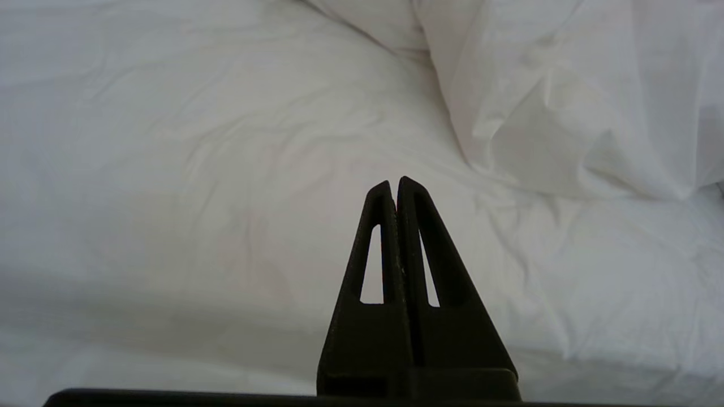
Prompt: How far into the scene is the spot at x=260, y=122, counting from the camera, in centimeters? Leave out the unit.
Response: 36.3

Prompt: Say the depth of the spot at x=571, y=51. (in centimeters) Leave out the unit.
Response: 39.4

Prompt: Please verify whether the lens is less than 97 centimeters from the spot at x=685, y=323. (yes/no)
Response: yes

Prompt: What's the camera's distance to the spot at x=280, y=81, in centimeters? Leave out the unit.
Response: 40.4

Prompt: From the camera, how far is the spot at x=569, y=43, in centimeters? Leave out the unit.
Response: 39.5

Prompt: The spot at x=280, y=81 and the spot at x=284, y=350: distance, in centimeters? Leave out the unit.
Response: 28.3

